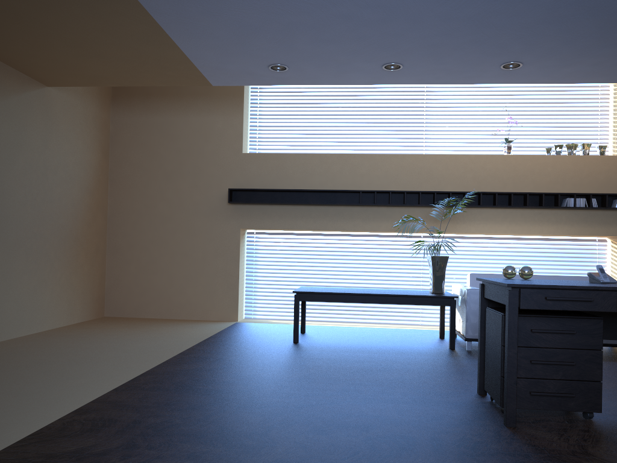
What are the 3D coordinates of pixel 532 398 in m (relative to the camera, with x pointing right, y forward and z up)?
(1.47, 3.50, -1.00)

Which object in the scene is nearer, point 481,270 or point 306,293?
point 306,293

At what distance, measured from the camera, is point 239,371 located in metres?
4.69

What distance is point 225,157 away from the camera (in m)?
8.08

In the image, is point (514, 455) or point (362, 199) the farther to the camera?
point (362, 199)

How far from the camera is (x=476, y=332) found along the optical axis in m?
5.98

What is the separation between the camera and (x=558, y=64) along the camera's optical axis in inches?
213

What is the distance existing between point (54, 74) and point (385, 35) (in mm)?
3842

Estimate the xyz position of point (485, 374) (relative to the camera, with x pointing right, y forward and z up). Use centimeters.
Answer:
(131, 397, -95)

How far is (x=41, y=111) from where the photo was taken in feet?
21.3

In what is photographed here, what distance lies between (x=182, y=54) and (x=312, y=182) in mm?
3035

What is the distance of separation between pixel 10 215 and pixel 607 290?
230 inches

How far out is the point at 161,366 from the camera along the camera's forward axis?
188 inches

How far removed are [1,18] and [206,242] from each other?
13.4ft

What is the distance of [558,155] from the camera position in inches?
300

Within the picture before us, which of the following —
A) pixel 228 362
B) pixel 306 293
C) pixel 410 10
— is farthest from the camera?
pixel 306 293

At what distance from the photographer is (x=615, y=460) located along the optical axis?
2.80 m

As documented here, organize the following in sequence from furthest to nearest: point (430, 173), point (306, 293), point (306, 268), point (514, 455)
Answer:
point (306, 268) → point (430, 173) → point (306, 293) → point (514, 455)

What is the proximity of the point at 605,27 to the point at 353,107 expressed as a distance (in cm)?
416

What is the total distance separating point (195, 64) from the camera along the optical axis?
5.69 m

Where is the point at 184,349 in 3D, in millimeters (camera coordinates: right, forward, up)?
(-1310, 5653, -1098)

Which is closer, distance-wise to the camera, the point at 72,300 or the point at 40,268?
the point at 40,268

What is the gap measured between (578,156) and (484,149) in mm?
1275
